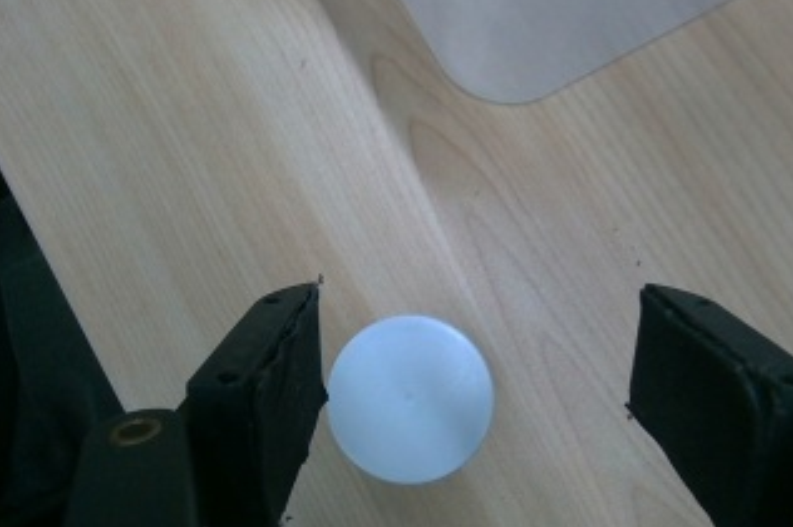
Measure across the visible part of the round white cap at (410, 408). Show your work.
Physical span ≈ 4.3 cm
Endpoints: (410, 314), (410, 483)
Apparent span = 483 - 314 = 169 px
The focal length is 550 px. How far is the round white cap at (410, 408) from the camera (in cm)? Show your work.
Distance = focal length · physical span / apparent span = 550 · 4.3 / 169 = 14.0 cm
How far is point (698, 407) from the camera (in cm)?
8.0
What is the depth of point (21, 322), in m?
0.259
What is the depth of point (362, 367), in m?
0.144
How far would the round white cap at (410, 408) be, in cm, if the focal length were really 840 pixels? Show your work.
Distance = focal length · physical span / apparent span = 840 · 4.3 / 169 = 21.4 cm
